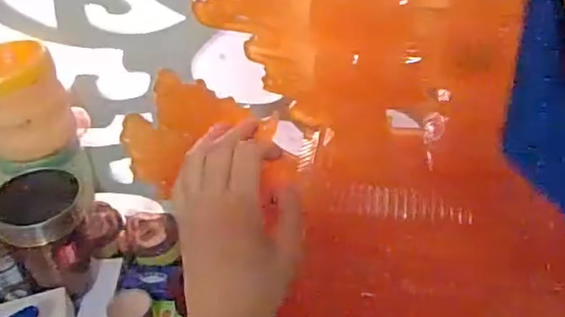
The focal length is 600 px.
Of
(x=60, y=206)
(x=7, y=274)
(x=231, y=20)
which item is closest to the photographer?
(x=231, y=20)

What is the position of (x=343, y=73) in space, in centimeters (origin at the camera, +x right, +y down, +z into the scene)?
(4.7, -6.5, 45.4)

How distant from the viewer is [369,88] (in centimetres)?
46.4

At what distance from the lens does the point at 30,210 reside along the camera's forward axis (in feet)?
1.951

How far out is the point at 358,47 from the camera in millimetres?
438

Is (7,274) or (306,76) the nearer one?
(306,76)

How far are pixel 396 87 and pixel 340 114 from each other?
1.97 inches

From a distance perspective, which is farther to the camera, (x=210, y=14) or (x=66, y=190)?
(x=66, y=190)

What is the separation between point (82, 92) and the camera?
68.8cm

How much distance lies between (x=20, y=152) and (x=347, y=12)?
37.7 centimetres

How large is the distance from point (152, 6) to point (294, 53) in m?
0.248

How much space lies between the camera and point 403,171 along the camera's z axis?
554 mm

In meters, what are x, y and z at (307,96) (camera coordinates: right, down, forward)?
(0.020, -0.049, 0.472)

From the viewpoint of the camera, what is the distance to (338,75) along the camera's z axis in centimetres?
45.5

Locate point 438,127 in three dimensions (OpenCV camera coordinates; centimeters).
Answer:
(13.0, -2.6, 49.3)

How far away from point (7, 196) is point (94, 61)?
177mm

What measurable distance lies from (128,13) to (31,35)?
11.1 centimetres

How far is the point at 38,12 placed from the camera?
2.063ft

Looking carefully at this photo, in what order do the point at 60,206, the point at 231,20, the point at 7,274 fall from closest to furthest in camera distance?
the point at 231,20
the point at 60,206
the point at 7,274

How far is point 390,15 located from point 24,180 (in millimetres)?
387

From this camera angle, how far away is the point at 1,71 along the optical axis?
576mm

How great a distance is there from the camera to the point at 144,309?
2.038 feet

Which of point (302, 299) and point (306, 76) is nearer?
point (306, 76)
